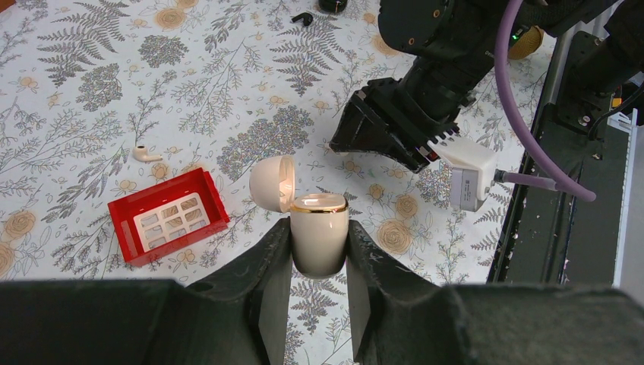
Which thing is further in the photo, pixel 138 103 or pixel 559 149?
pixel 559 149

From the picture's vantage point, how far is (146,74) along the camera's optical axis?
419 millimetres

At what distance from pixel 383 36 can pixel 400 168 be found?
201 millimetres

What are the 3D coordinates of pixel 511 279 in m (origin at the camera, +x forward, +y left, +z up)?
(0.366, -0.212, -0.105)

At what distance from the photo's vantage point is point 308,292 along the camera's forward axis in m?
0.339

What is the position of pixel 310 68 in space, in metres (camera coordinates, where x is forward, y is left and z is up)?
(0.450, 0.018, 0.162)

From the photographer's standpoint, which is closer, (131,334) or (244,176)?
(131,334)

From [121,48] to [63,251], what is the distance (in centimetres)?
27.0

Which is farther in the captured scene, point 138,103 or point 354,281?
point 138,103

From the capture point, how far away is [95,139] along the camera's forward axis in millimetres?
378

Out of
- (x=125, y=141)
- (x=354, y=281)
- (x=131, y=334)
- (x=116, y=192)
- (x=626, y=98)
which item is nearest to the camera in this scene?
(x=131, y=334)

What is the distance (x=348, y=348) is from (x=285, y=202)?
0.831 ft

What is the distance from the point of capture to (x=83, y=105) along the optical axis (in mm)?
392

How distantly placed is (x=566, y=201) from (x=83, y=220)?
0.567 metres

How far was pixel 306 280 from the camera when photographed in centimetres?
34.3

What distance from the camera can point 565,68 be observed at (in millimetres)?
494

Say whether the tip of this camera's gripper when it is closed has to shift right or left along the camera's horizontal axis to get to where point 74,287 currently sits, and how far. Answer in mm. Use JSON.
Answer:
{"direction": "left", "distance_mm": 24}

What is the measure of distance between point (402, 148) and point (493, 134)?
0.674ft

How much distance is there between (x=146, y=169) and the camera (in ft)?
1.215

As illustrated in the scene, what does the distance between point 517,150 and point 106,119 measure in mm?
524

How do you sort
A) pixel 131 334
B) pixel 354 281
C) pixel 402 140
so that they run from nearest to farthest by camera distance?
pixel 131 334 → pixel 354 281 → pixel 402 140

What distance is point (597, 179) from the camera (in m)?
0.426

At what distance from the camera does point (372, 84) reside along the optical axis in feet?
1.029

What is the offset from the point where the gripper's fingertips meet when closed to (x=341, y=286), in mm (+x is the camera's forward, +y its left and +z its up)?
(196, -21, -87)

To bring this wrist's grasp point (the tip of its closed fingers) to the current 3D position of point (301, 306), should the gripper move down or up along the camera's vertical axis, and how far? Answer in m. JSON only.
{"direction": "down", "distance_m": 0.104}

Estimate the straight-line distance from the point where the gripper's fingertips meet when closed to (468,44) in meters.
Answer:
0.184

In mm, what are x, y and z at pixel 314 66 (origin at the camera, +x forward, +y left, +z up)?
(452, 13, 165)
